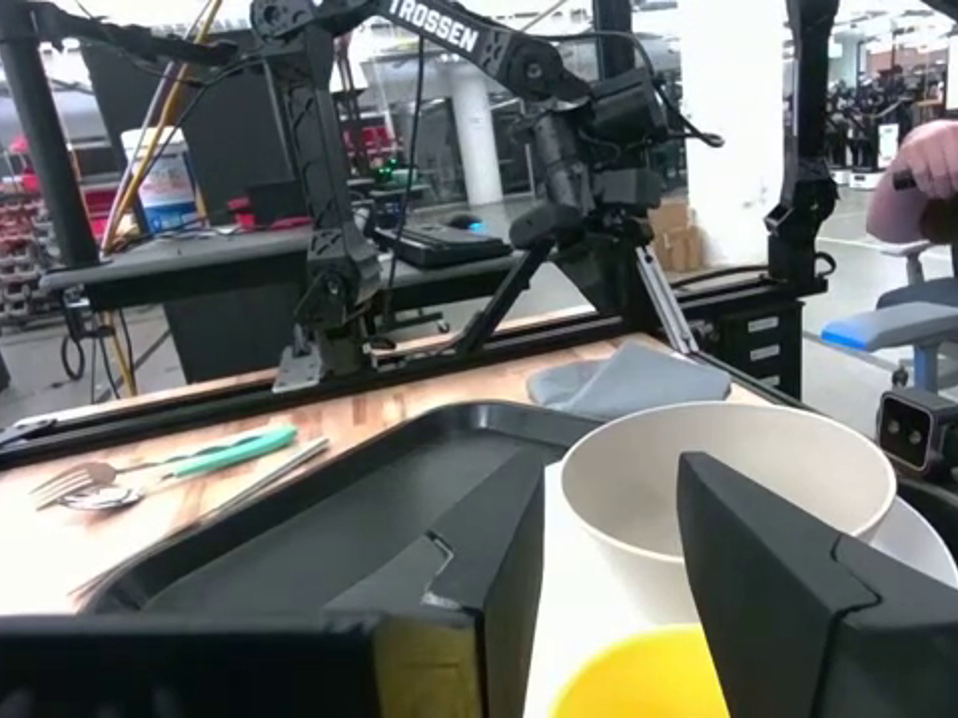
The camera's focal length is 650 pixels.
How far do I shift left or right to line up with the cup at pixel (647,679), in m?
right 0.020
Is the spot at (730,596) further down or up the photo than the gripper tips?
down
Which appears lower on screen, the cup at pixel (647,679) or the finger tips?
the cup at pixel (647,679)
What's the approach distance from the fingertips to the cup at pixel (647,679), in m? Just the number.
0.063
